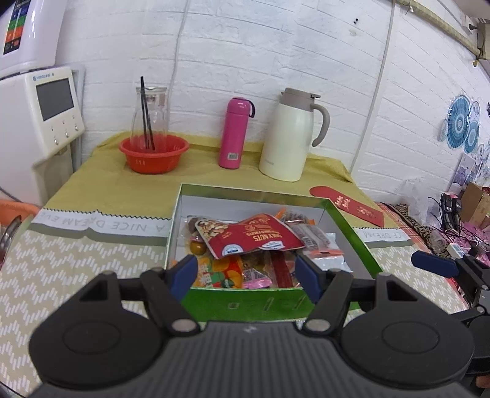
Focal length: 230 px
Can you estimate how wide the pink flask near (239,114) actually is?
6.2 centimetres
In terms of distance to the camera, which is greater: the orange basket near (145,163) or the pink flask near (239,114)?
the pink flask
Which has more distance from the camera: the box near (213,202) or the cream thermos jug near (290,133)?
the cream thermos jug
